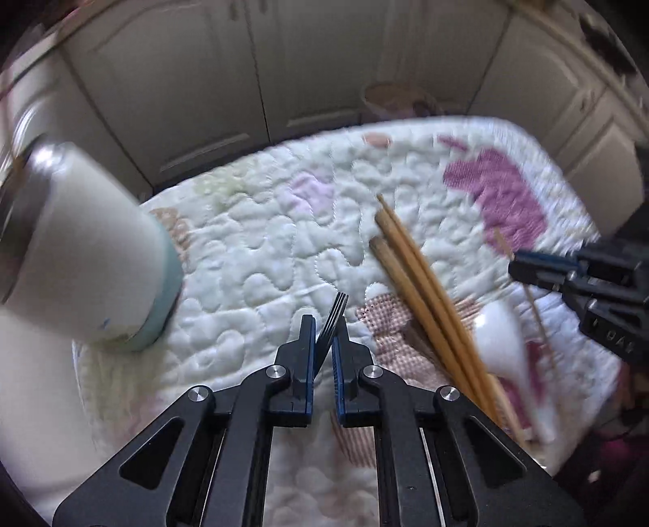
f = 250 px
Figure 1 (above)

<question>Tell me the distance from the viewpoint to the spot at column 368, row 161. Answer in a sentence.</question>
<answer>The spot at column 368, row 161 has a depth from the camera of 182 millimetres.</answer>
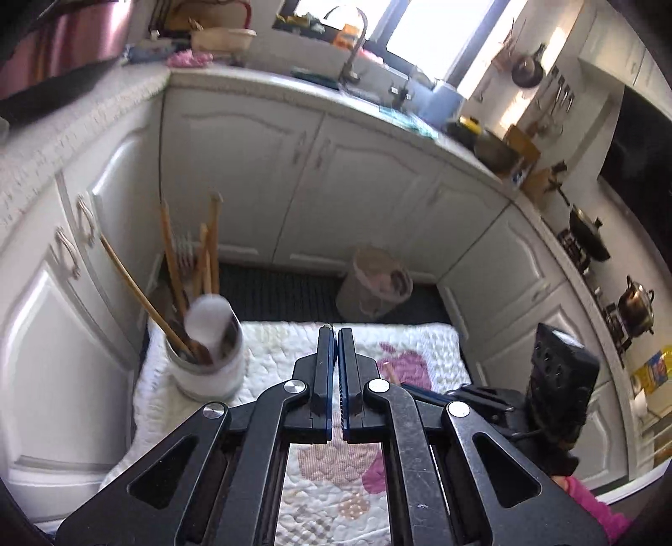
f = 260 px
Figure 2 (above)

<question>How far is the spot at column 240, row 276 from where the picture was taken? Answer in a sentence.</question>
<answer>Along the camera's viewing axis, the spot at column 240, row 276 is 1038 millimetres out.</answer>
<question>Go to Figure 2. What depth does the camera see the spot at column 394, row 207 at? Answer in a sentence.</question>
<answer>Measured from the camera, the spot at column 394, row 207 is 925 millimetres away.</answer>
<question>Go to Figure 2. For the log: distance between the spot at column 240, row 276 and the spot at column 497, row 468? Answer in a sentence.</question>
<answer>The distance from the spot at column 240, row 276 to the spot at column 497, row 468 is 1083 millimetres.</answer>
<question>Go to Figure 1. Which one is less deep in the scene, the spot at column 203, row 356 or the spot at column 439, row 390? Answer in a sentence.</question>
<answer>In the comparison between the spot at column 203, row 356 and the spot at column 439, row 390, the closer to the camera is the spot at column 439, row 390.</answer>
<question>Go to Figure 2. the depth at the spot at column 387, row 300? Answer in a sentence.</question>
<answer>The spot at column 387, row 300 appears at a camera distance of 909 millimetres.</answer>
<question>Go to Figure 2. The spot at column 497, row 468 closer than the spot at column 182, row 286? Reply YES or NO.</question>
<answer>YES</answer>
